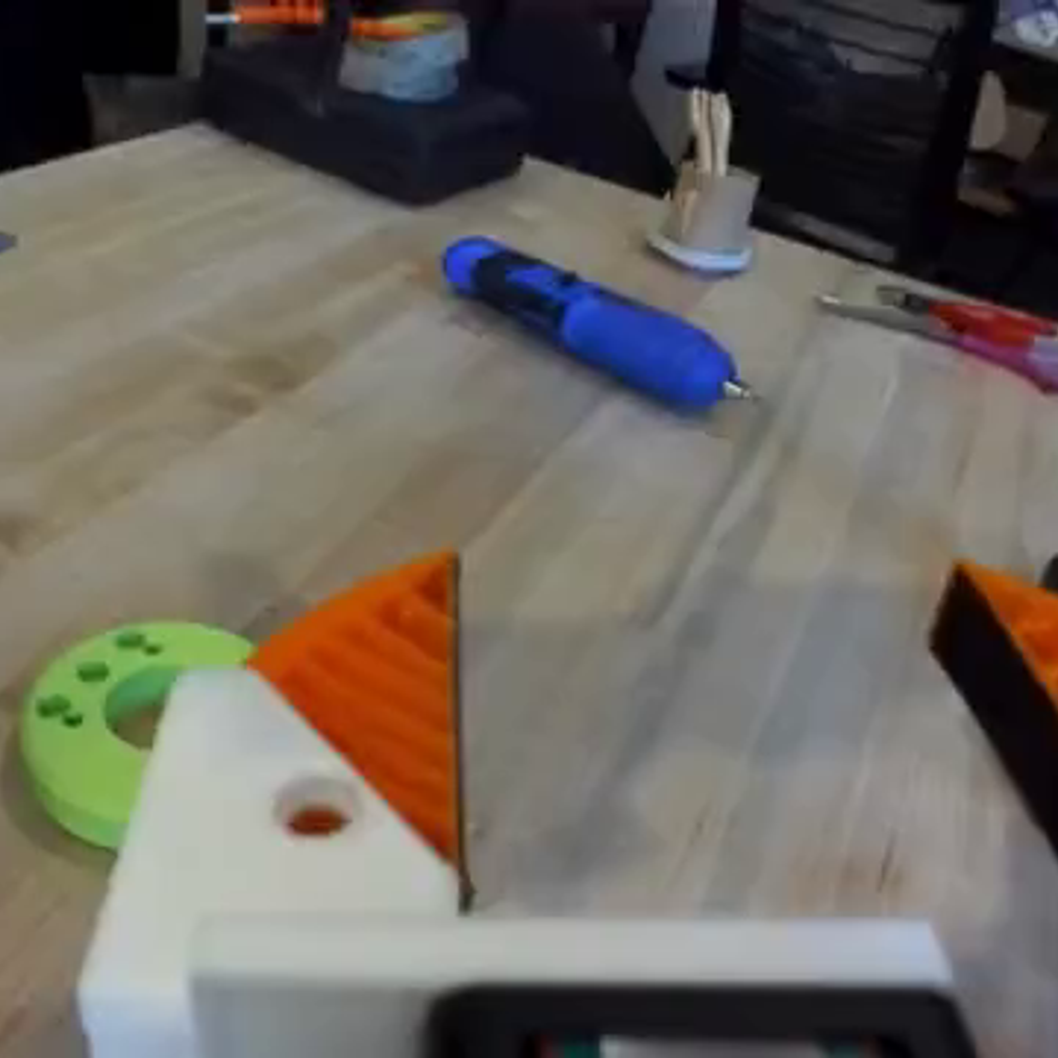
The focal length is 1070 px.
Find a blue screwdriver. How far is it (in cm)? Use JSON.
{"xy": [612, 333], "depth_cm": 62.0}
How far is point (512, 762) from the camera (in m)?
0.381
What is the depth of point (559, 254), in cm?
80.0
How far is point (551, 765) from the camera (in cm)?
38.3
